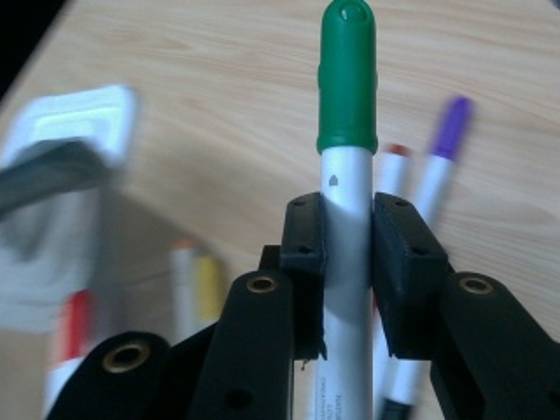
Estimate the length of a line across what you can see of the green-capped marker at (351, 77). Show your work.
True size ≈ 1.7 cm
Edge pixels: (317, 77), (377, 77)
Size in the image = 377 - 317 = 60 px
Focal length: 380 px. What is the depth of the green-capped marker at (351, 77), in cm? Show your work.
Distance = focal length × true size / size in the image = 380 × 1.7 / 60 = 10.8 cm
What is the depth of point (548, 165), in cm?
23.0
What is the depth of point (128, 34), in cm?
42.1
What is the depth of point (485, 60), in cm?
26.6
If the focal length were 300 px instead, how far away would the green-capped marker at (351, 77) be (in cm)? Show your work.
Distance = focal length × true size / size in the image = 300 × 1.7 / 60 = 8.5 cm
